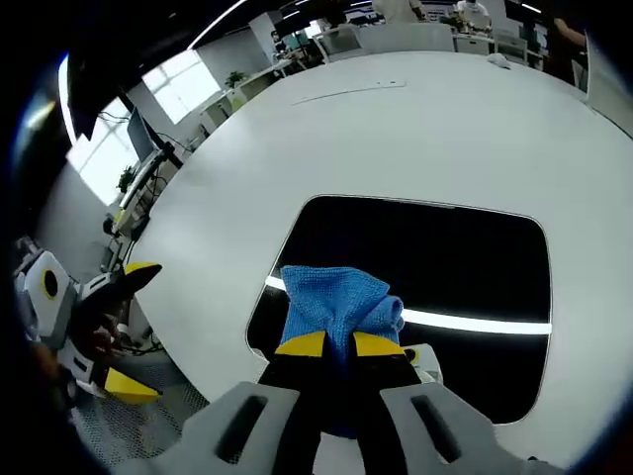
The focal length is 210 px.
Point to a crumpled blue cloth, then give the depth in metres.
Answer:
(336, 302), 0.107 metres

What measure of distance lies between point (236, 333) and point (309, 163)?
0.214 m

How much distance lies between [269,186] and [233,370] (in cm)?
21.8

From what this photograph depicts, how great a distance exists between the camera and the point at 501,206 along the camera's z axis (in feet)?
0.439

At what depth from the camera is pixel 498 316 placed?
9.4 cm

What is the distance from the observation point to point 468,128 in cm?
19.9

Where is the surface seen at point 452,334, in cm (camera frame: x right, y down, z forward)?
(7.7, 5.8, 10.3)

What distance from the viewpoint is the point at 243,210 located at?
9.93 inches

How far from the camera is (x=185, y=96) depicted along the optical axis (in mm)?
2908

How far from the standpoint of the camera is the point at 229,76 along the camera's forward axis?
2.915 metres

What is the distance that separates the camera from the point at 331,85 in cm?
45.6

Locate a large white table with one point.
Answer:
(396, 139)

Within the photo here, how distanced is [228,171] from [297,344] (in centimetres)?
35.6

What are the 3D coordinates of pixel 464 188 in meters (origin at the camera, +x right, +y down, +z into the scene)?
(0.126, -0.048, 0.158)

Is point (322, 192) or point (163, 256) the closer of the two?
point (322, 192)

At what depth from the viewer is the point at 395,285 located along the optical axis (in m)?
0.135

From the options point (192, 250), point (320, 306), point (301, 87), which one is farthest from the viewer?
point (301, 87)

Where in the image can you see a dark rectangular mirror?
(435, 267)

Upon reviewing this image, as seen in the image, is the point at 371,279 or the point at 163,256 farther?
the point at 163,256

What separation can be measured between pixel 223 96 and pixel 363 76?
4.104m
